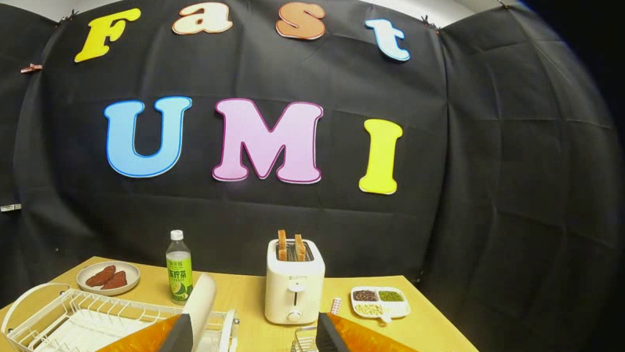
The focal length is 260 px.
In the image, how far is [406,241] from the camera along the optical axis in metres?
0.98

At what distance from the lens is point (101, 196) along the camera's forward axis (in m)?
0.67

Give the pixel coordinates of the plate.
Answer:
[201, 307]

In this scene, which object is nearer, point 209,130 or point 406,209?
point 209,130

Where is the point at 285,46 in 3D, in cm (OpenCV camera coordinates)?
(-6.9, -56.1, 85.1)

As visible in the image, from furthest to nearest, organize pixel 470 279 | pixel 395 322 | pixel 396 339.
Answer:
pixel 470 279, pixel 395 322, pixel 396 339

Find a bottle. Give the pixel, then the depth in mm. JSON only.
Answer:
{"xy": [179, 268], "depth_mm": 477}

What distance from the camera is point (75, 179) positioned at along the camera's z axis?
630mm

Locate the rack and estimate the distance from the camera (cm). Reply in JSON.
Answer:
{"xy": [65, 319], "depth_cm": 26.4}

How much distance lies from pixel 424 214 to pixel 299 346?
2.834 feet

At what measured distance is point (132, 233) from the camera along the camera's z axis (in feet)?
2.31

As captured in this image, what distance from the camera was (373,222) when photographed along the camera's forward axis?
92.7cm

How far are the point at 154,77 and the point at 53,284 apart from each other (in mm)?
839

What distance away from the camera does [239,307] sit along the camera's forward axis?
0.51 m

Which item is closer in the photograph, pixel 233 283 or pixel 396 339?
pixel 396 339

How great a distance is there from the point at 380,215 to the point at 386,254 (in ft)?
0.61

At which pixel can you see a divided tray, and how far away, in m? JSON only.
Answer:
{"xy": [379, 302], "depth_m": 0.570}

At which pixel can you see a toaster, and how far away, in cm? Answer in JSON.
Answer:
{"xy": [294, 280], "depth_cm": 45.6}

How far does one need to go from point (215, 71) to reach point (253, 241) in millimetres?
682

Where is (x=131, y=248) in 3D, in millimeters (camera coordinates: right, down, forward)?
(-631, 276, 704)

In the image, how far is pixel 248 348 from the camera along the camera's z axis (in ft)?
1.19

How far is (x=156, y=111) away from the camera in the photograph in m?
0.72
